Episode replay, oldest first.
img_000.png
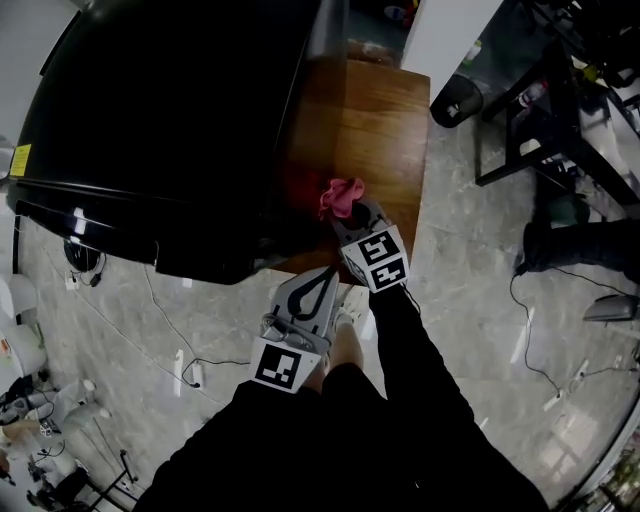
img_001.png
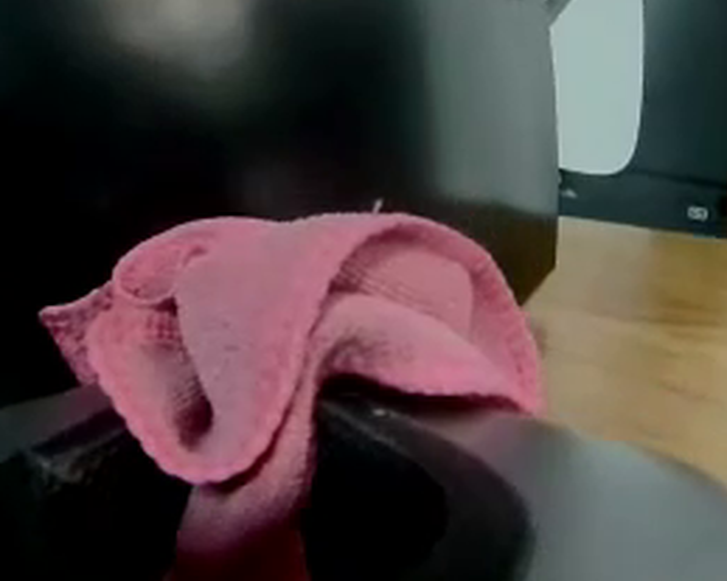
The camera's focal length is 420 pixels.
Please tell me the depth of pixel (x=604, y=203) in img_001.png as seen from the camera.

112.5 cm

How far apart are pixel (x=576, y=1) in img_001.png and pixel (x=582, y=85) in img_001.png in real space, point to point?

21.8 cm

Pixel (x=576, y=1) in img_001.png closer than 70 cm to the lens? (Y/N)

N

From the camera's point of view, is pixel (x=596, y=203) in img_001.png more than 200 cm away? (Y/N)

N

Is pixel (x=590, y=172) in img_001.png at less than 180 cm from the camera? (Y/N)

Y

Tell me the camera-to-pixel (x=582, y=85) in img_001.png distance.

103.5 cm

